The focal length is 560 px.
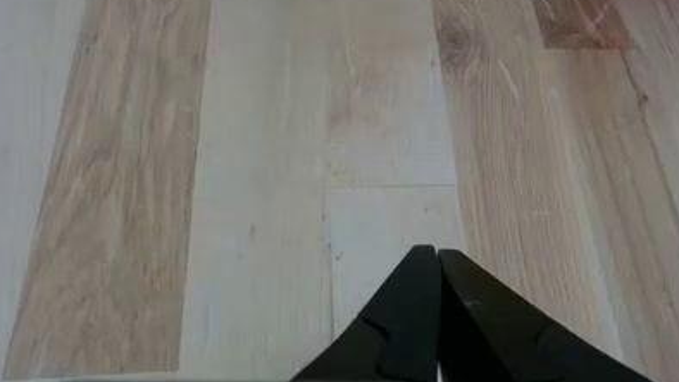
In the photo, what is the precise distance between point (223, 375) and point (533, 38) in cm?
16.8

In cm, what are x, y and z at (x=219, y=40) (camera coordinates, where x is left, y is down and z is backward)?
(4.4, -5.7, -21.4)

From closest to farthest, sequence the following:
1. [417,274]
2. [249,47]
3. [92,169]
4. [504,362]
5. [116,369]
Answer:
[504,362]
[417,274]
[116,369]
[92,169]
[249,47]

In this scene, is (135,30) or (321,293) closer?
(321,293)

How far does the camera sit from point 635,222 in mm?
184

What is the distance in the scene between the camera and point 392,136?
19.7 centimetres

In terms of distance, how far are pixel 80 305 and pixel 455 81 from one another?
145 mm

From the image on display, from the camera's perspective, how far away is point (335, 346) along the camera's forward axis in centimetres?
6.8

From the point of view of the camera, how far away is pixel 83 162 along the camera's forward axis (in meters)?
0.190

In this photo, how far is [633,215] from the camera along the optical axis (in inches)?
7.30

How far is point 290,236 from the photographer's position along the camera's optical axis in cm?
18.0

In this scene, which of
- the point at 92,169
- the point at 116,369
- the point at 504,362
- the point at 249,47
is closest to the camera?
the point at 504,362

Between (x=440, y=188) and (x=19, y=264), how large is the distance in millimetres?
131

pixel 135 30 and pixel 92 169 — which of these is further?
pixel 135 30

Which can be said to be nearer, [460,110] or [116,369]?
[116,369]

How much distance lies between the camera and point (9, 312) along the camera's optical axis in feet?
0.553

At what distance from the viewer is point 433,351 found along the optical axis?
0.066m

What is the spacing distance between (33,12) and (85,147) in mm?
65

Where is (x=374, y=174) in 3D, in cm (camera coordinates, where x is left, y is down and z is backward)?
(-1.2, -0.6, -19.0)

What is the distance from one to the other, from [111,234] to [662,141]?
19.4cm

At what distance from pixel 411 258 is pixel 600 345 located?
0.336 ft

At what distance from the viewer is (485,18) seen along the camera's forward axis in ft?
0.732

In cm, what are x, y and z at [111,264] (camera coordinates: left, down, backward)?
(6.8, 2.2, -17.5)
